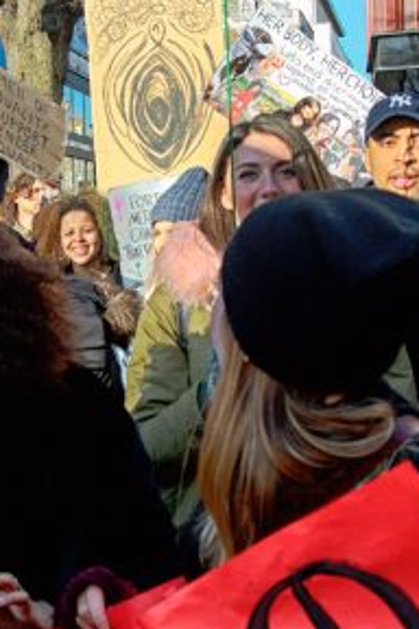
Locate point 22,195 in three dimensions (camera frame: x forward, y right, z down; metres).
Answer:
(7.06, -1.12, -0.71)

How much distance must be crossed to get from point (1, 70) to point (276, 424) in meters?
4.95

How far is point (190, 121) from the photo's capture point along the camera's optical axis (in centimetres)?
582

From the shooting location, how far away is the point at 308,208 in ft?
5.82

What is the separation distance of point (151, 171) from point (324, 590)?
14.7 ft

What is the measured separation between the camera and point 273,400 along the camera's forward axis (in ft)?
6.00

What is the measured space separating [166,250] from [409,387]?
0.98 meters

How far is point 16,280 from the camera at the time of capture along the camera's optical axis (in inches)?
95.4

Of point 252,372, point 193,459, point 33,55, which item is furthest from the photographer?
point 33,55

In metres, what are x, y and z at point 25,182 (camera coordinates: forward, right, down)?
(7.09, -1.11, -0.80)

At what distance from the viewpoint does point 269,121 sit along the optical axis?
11.3 feet

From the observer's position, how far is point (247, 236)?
5.97 ft

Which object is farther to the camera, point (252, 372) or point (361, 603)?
point (252, 372)

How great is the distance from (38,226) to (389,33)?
13652mm

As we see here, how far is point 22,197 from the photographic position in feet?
23.2

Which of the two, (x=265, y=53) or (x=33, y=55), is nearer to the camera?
(x=265, y=53)

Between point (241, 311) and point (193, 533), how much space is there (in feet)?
1.89

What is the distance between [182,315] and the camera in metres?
3.61

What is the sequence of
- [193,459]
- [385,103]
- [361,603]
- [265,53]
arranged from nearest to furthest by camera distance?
[361,603] → [193,459] → [385,103] → [265,53]

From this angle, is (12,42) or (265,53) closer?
(265,53)

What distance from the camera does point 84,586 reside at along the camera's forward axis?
6.71ft

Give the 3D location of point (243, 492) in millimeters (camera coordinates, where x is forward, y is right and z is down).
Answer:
(1843, 52, 275)

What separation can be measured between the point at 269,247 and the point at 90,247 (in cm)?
405
